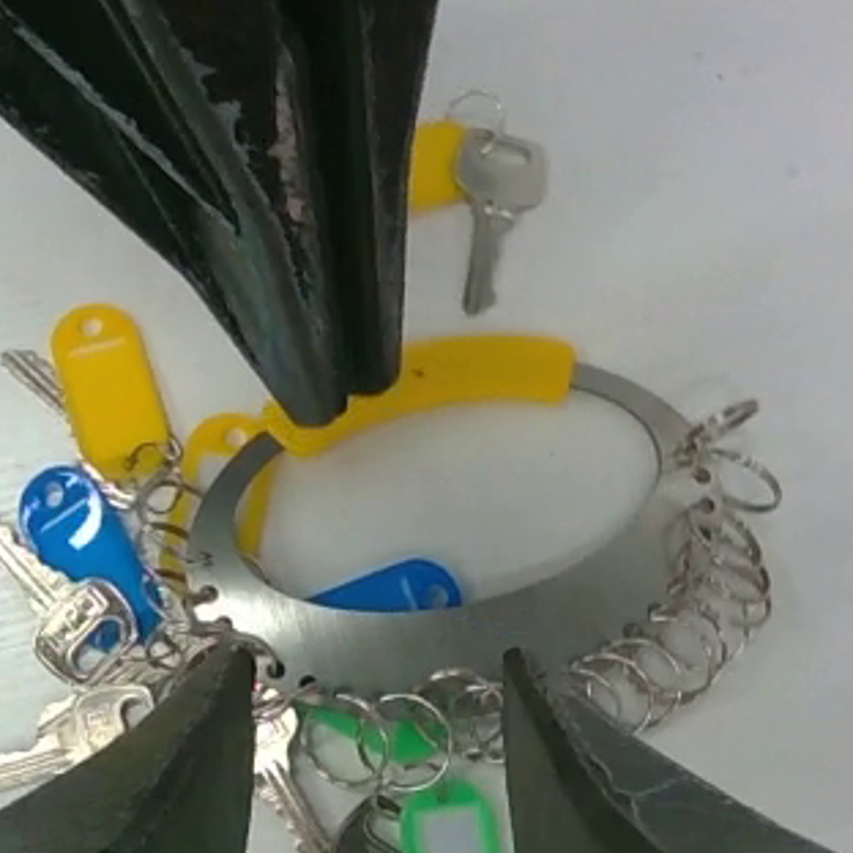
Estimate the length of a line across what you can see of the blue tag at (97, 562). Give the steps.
True size: about 4.7 cm
Endpoints: (37, 477), (146, 632)
Apparent size = sqrt((146 - 37)^2 + (632 - 477)^2) = 189 px
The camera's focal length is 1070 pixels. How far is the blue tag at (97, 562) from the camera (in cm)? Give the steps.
Depth = focal length * true size / apparent size = 1070 * 4.7 / 189 = 26.6 cm
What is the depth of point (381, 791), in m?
0.247
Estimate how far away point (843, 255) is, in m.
0.287
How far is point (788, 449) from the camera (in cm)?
27.3
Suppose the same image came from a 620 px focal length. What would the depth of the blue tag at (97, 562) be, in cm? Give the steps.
Depth = focal length * true size / apparent size = 620 * 4.7 / 189 = 15.4 cm
